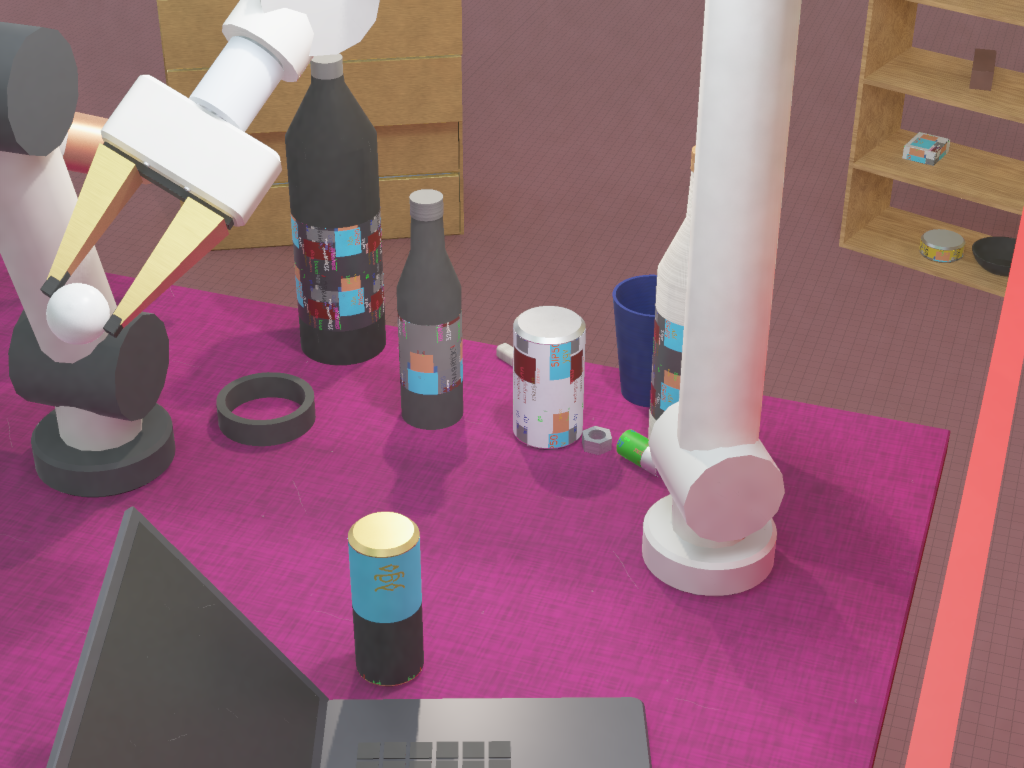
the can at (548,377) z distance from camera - 1.5 meters.
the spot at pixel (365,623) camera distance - 1.2 meters.
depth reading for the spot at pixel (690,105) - 3.9 meters.
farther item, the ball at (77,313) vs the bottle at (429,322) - The bottle.
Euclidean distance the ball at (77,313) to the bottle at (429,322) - 0.4 meters.
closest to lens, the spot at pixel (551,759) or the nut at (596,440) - The spot at pixel (551,759).
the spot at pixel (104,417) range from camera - 1.5 meters.
